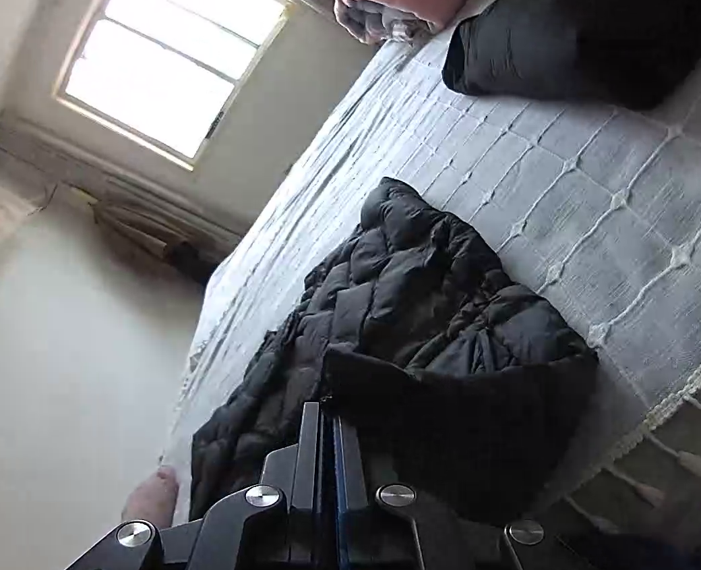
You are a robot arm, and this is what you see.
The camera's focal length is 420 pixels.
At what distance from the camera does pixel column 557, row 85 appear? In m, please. 0.305
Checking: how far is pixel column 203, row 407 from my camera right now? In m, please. 1.014
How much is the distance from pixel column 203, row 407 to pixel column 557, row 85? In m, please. 1.029
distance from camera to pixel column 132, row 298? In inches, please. 100.5
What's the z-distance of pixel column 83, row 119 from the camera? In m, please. 2.490
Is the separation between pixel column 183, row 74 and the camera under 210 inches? yes
